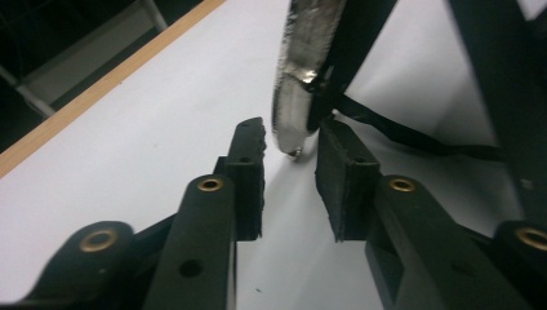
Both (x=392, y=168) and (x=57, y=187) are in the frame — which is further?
(x=57, y=187)

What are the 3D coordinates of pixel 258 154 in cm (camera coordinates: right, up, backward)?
(-0.5, 0.0, -8.8)

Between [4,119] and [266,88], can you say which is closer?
[266,88]

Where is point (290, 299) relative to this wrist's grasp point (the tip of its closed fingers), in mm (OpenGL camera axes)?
(3, -69, -17)

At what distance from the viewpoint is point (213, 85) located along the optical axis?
25.5cm

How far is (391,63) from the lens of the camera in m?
0.209

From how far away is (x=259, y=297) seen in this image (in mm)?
128

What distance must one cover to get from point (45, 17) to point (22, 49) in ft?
0.645

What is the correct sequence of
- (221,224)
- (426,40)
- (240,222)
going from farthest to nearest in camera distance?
(426,40)
(240,222)
(221,224)

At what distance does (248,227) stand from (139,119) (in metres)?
0.207

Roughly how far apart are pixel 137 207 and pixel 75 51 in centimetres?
163.6

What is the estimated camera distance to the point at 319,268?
13.0cm

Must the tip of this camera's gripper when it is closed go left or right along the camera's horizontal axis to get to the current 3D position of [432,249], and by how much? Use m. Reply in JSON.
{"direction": "right", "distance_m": 0.026}

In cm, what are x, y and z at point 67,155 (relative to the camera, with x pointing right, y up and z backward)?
(-18.2, 0.0, -24.5)

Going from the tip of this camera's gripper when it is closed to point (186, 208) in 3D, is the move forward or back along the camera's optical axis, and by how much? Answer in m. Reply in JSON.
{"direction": "back", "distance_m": 0.042}

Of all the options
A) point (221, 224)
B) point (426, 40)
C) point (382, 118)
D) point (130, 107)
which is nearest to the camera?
point (221, 224)

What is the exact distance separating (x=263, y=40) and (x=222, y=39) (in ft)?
0.187

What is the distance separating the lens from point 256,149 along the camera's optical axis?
91 millimetres

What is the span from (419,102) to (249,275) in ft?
0.477

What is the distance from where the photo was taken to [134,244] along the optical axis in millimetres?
61

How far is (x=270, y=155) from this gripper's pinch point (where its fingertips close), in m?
0.075

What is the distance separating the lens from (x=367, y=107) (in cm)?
17.5

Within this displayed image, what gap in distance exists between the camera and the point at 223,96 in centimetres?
24.0

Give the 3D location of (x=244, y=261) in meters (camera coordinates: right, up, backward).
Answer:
(-0.015, -0.054, -0.141)

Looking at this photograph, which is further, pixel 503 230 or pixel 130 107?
pixel 130 107

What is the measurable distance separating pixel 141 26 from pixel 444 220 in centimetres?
199.9

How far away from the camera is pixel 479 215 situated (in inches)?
4.96
